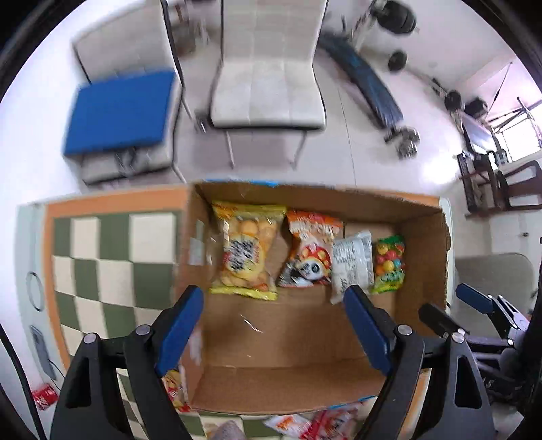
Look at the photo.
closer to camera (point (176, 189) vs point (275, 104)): point (176, 189)
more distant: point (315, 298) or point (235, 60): point (235, 60)
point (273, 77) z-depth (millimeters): 670
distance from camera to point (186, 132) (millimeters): 1029
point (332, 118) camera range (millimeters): 1140
